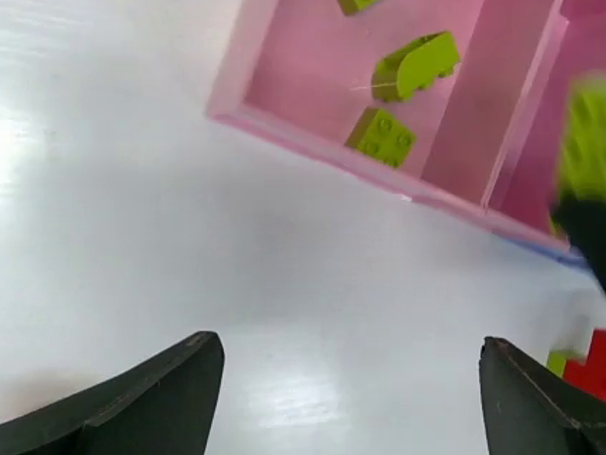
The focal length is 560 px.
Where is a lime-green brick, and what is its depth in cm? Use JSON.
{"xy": [381, 137], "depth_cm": 33.6}
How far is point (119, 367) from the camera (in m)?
0.32
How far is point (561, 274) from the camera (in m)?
0.47
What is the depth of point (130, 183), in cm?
29.9
